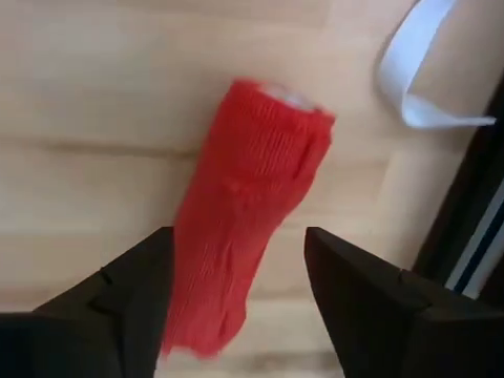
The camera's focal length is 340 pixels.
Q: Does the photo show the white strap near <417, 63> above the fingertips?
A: yes
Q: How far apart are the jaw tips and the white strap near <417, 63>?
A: approximately 10.7 cm
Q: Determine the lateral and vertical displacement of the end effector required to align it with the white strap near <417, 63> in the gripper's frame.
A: 7.3 cm right, 5.5 cm up
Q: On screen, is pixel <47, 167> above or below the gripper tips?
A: above
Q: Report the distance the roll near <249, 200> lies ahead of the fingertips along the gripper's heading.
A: approximately 2.4 cm
